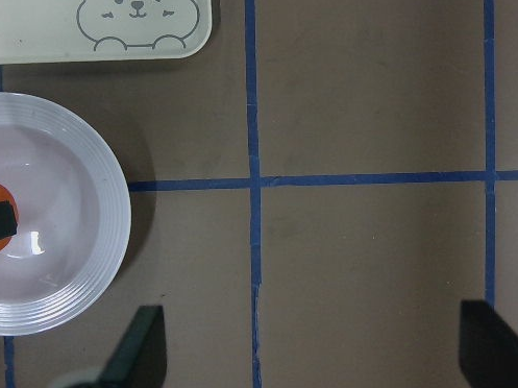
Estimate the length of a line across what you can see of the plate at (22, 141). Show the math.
Real size ~ 21.9 cm
Opposite edges: (33, 96), (33, 332)
Size in the image = 332 - 96 = 236 px
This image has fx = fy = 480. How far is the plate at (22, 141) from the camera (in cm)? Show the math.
Distance = focal length * real size / size in the image = 480 * 21.9 / 236 = 44.5 cm
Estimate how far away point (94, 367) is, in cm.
48.2
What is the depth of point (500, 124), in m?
0.486
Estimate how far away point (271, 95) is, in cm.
47.6
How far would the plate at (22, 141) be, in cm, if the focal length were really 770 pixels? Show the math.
Distance = focal length * real size / size in the image = 770 * 21.9 / 236 = 71.5 cm
